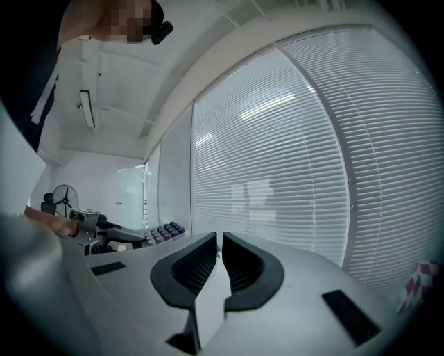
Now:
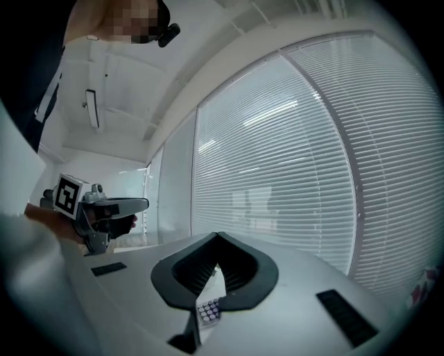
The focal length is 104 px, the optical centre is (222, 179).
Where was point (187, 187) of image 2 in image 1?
[186, 182]
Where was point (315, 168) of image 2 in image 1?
[309, 161]
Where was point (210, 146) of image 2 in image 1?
[208, 140]
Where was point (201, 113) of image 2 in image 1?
[197, 108]
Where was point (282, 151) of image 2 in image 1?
[278, 145]
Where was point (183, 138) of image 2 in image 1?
[180, 134]
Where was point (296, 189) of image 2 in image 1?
[291, 181]
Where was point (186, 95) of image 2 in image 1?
[181, 90]
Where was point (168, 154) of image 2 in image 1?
[165, 149]
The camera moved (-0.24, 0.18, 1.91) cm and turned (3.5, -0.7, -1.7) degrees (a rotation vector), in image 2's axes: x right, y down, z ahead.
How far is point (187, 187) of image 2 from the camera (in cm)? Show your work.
In image 1: (186, 182)
Lens distortion: small
With the camera's turn undone = (186, 182) rotated by (-3.5, 0.7, 1.7) degrees = (187, 187)
Parallax in x = 187 − 187 = 0 px, too small to triangulate
Depth by eye ≈ 95.5 cm
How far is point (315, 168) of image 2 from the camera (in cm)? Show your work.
In image 1: (309, 161)
Lens distortion: too large to triangulate
Depth by eye ≈ 33.8 cm
